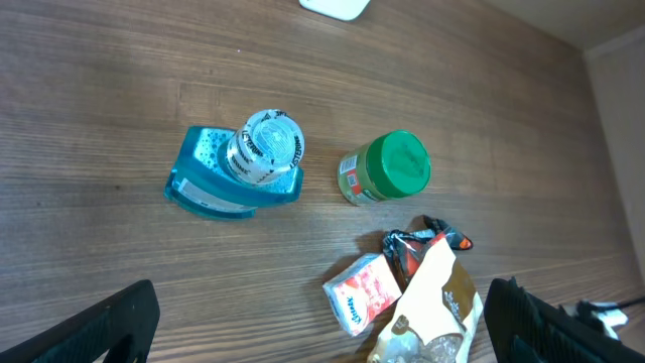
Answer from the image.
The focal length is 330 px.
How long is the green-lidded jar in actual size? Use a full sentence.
Judging from the image, the green-lidded jar is about 10.0 cm long.
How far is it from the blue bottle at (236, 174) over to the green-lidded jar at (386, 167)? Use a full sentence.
The real-world distance between the blue bottle at (236, 174) and the green-lidded jar at (386, 167) is approximately 17.6 cm.
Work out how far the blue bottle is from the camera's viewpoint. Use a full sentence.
The distance from the camera to the blue bottle comes out to 16.7 cm.
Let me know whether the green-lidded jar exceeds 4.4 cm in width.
yes
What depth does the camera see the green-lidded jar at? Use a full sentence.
The green-lidded jar lies at roughly 30.8 cm from the camera.
